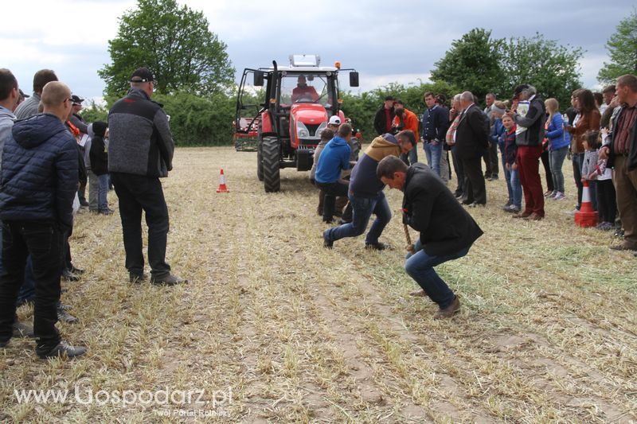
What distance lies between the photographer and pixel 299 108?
12.5 m

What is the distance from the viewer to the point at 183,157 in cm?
2528

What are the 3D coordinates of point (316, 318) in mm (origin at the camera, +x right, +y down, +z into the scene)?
(-17, 913, 4957)

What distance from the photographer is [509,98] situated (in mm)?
40344

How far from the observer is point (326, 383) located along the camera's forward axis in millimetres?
3764

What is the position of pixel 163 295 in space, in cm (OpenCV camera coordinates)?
(-148, 80, 553)

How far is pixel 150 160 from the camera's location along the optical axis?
222 inches

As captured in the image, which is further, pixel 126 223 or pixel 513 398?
pixel 126 223

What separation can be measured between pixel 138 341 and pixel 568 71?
43497 millimetres

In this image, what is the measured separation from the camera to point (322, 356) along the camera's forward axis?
4.16 m

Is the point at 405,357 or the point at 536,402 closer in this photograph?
the point at 536,402

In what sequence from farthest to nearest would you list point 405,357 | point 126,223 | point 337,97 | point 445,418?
point 337,97, point 126,223, point 405,357, point 445,418

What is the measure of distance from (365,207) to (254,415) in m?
3.93

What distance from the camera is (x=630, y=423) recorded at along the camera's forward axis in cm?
323

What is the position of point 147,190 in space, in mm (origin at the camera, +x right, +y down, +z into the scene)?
(-1678, -211, 5691)

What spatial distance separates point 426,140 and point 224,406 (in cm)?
971

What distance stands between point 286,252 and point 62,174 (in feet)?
11.9

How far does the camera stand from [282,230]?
340 inches

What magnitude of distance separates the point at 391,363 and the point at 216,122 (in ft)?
97.9

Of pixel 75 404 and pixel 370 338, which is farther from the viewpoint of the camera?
pixel 370 338

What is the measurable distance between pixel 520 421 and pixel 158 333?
2.78 m

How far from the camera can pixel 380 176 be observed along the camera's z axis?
4988 mm

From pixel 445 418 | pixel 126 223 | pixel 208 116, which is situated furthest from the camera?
pixel 208 116
